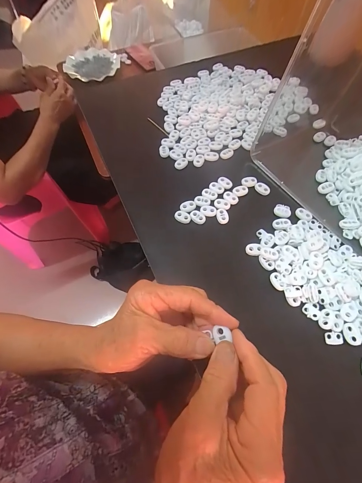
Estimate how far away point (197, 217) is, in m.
0.321
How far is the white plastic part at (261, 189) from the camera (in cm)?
34.5
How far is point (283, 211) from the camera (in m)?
0.327
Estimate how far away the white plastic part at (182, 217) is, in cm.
32.4
